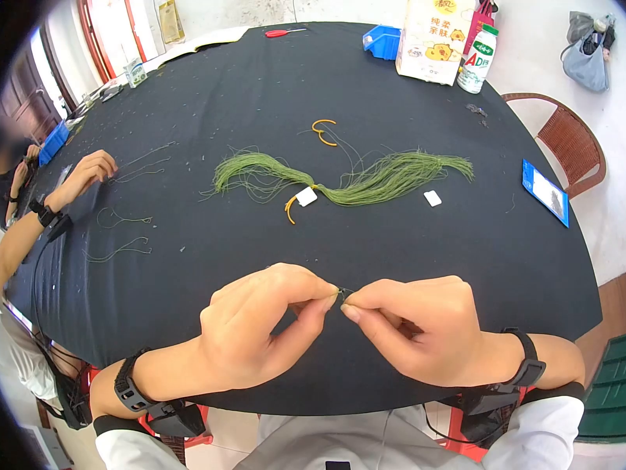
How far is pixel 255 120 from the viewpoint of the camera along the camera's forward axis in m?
0.355

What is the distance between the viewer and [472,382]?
4.30 inches

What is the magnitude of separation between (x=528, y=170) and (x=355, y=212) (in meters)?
0.359

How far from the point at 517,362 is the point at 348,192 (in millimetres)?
254

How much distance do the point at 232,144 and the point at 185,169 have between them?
7.9cm

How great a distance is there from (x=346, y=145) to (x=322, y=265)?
0.175m

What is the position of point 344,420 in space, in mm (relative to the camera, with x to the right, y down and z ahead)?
(40, 283, 284)

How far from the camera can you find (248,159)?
30.7 centimetres

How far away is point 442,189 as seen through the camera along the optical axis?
28.4 cm

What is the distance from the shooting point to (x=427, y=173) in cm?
29.3

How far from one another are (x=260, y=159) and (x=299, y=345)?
0.818ft

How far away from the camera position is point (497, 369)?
0.379ft

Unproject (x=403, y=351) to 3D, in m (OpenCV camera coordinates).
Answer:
(0.051, 0.068, 0.121)

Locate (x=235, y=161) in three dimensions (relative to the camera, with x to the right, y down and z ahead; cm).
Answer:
(-10.8, -10.0, 30.8)

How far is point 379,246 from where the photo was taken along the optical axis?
249mm

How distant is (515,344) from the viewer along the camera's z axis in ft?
0.433

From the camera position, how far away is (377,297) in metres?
0.130
